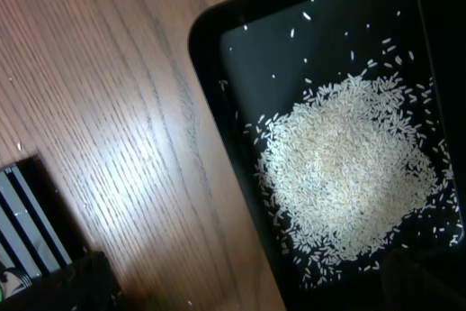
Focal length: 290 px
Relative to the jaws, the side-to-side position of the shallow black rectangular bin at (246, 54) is 0.003 m to the right.
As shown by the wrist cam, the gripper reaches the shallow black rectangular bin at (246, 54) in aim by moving up.
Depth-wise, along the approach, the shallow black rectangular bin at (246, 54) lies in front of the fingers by 0.176 m.
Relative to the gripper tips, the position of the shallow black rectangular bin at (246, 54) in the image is higher.
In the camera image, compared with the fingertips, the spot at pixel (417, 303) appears lower.
